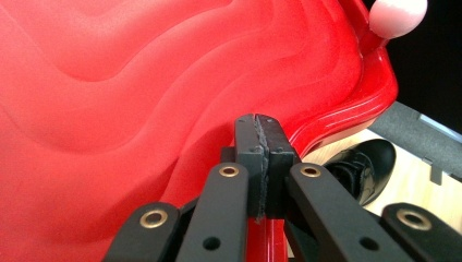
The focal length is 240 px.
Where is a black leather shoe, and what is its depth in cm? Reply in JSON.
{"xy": [361, 166], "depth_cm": 38.7}
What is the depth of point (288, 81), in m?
0.150
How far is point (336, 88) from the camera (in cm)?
15.7
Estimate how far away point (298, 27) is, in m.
0.156
